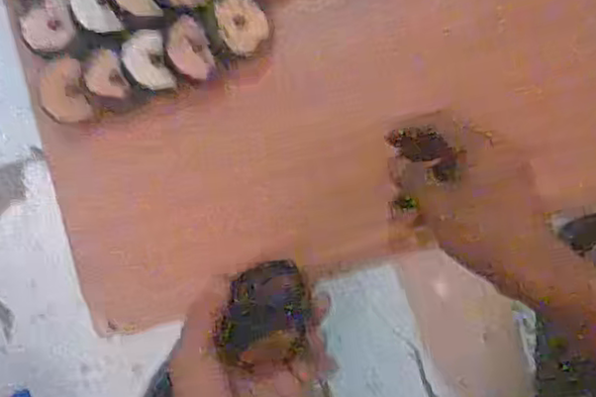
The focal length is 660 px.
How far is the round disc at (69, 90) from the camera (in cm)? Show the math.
Edge pixels: (56, 59), (74, 124)
Physical span: about 5.0 cm
Span in the image = sqrt((74 - 56)^2 + (124 - 59)^2) = 67 px
Distance = focal length * physical span / span in the image = 660 * 5.0 / 67 = 49.3 cm
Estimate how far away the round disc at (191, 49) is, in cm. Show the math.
Edge pixels: (179, 17), (206, 81)
Physical span: about 5.1 cm
Span in the image = sqrt((206 - 179)^2 + (81 - 17)^2) = 69 px
Distance = focal length * physical span / span in the image = 660 * 5.1 / 69 = 48.8 cm
